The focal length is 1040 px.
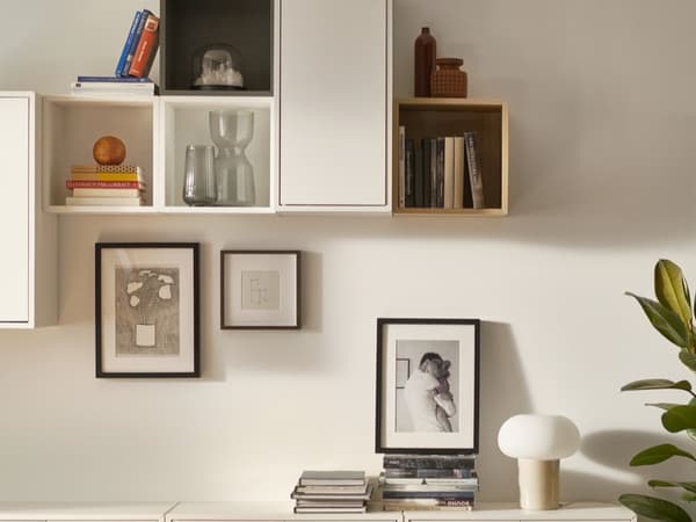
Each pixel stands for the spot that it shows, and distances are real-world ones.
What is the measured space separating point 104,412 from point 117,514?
386mm

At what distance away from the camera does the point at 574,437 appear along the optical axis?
314 centimetres

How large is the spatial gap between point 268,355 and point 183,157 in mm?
695

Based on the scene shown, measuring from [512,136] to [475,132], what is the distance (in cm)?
18

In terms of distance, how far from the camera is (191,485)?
336 centimetres

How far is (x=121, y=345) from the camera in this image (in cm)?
335

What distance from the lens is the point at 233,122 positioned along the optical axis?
3203mm

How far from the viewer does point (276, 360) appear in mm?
3367

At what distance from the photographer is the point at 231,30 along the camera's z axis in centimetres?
332

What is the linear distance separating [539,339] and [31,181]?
1652 mm

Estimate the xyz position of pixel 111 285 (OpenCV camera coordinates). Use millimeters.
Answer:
(-758, 80, 3346)

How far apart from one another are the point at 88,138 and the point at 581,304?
1.68 metres

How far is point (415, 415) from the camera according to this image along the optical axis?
333 centimetres

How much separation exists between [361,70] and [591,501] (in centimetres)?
154

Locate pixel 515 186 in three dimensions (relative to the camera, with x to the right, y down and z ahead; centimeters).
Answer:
(54, -24, 336)

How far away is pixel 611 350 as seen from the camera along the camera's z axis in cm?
337

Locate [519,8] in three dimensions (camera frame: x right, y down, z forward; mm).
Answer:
(552, -814, 3365)

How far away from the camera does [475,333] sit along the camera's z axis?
3.32 metres
